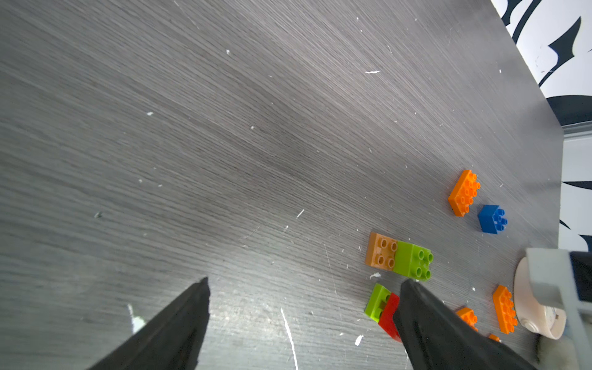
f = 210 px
### If the arm jogs its gripper a bit to the right in the camera image, does that move it toward or away from the blue brick located at (492, 220)?
Toward.

### Which side of the green square brick located at (414, 258) do I nudge, left or right, so it ends up closer to the middle of the image?
Right.

### If a marble started at the blue brick located at (492, 220) and rolled straight toward the left edge of the photo, would it cross the photo's centre line?
Yes.

### Would the green square brick located at (414, 258) survive a crop that discards everything to the right of the gripper?
No.

